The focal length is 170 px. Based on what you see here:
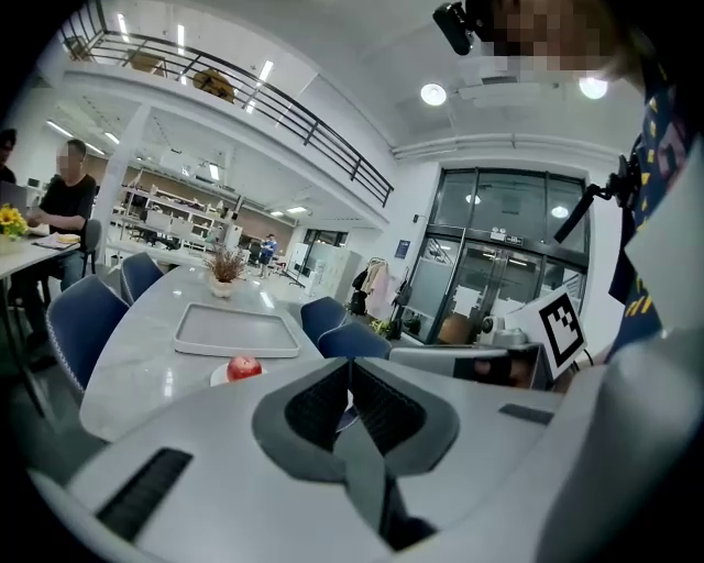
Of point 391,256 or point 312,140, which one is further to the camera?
point 391,256

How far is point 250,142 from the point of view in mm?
1868

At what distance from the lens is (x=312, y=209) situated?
479.8cm

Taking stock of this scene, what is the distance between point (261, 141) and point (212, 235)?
170.4cm

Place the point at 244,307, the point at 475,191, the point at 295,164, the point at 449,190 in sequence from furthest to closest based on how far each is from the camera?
the point at 449,190 → the point at 475,191 → the point at 295,164 → the point at 244,307

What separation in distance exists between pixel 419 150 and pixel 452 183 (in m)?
1.25

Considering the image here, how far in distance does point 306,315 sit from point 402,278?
269.4 cm

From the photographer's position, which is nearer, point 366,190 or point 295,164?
point 295,164

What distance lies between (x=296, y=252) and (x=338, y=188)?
348.1cm

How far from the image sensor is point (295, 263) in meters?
5.96

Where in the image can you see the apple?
[245, 365]

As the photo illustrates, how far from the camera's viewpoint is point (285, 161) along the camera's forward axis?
231.7 centimetres

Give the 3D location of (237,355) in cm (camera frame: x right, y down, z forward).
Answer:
(-32.1, 21.9, 38.9)

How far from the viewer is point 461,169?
3323 mm

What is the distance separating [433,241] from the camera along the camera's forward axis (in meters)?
3.63

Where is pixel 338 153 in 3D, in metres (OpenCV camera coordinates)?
(-0.279, -2.667, 3.055)

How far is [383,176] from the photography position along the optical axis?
404.3 centimetres

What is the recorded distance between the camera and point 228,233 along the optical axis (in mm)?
2201
